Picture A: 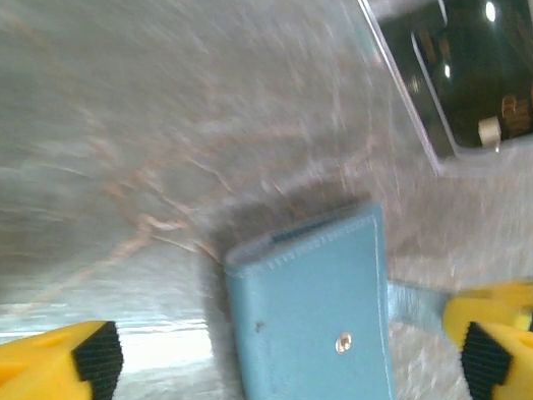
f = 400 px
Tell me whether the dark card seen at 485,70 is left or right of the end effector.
Right
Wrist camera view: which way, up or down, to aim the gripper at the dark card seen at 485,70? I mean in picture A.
Up
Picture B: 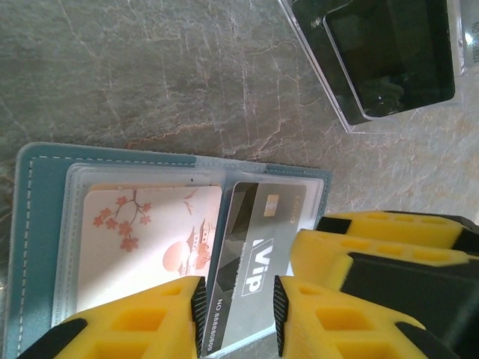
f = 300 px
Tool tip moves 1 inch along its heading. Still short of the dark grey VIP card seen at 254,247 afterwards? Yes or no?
Yes
